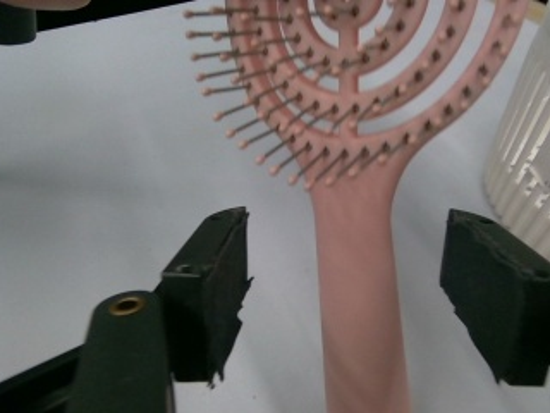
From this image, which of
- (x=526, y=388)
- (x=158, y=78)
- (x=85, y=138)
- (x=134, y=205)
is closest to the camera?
(x=526, y=388)

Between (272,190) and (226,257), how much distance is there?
153 millimetres

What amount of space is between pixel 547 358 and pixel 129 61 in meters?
0.36

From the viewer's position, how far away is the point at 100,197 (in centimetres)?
23.8

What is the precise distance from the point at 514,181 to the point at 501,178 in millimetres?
13

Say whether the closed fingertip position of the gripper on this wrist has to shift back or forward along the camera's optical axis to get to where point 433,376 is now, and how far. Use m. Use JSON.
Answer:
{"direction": "forward", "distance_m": 0.042}

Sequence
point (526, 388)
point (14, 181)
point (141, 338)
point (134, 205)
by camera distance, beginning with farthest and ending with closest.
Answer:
point (14, 181) → point (134, 205) → point (526, 388) → point (141, 338)

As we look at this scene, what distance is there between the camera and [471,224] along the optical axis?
8.5 centimetres

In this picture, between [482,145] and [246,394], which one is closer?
[246,394]

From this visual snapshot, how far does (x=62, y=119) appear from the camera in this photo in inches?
11.42

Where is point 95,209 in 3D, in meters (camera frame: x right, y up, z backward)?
(-0.106, -0.002, -0.231)

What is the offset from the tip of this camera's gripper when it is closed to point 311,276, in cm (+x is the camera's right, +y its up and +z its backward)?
(0.0, -2.9, -7.9)

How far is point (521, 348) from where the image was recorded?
67 mm

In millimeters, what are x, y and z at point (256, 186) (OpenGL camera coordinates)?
(-10, 12, -232)

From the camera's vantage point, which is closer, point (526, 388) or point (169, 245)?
point (526, 388)

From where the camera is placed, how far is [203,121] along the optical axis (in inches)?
10.94

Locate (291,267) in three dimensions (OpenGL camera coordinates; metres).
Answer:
(0.009, -0.032, -0.194)

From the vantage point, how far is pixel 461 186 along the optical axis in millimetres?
217

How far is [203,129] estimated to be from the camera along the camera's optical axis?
272 millimetres

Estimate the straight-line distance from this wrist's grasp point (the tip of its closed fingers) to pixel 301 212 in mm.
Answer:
106

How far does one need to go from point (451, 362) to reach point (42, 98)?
1.104 feet

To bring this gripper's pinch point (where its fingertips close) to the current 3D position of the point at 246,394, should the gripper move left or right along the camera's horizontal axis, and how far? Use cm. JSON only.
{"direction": "left", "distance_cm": 3.1}

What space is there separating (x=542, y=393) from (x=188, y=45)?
0.36 m

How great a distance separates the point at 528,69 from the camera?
160 mm

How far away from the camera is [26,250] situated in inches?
8.49

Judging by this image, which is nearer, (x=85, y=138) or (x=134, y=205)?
(x=134, y=205)

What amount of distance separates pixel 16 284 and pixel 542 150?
0.26 m
